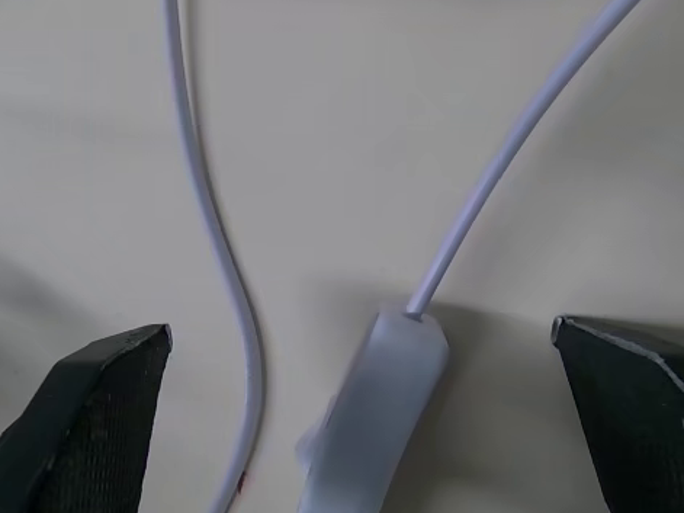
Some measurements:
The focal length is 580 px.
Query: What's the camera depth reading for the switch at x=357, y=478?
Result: In this image, the depth of the switch at x=357, y=478 is roughly 0.104 meters.
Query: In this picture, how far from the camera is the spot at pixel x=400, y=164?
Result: In this image, the depth of the spot at pixel x=400, y=164 is roughly 0.125 meters.
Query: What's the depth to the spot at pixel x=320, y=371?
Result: From the lens, the spot at pixel x=320, y=371 is about 0.136 meters away.
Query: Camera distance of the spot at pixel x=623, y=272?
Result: Measured from the camera, the spot at pixel x=623, y=272 is 0.102 meters away.
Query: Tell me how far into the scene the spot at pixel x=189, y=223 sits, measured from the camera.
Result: The spot at pixel x=189, y=223 is at a depth of 0.165 meters.
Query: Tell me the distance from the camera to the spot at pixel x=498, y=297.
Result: The distance from the camera to the spot at pixel x=498, y=297 comes out to 0.112 meters.
